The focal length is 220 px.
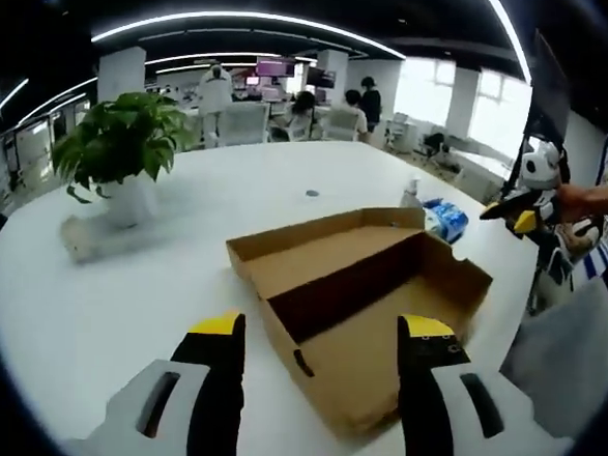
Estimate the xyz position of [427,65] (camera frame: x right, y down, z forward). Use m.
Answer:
(2.961, -4.031, 3.718)

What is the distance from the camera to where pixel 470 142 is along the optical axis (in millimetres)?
3502

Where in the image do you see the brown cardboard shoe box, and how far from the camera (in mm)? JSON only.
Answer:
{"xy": [349, 295], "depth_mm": 312}

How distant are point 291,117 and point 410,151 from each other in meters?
3.24

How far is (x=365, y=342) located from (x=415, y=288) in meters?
0.15

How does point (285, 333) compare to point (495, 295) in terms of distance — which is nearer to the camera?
point (285, 333)

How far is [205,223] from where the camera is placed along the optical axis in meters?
0.45

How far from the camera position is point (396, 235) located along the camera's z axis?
0.34 metres

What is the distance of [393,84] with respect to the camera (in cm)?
472.2

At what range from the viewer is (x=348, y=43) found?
420.4cm

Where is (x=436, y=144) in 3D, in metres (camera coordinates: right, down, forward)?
(2.899, -1.860, 4.002)

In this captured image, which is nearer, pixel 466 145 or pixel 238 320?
pixel 238 320

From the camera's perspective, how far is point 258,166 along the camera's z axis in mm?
768

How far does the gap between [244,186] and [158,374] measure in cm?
60.5

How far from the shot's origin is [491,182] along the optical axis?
166.2cm

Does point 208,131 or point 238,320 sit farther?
point 208,131

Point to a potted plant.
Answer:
(119, 150)

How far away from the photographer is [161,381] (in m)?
0.05

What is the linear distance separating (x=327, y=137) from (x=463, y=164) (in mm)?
1910
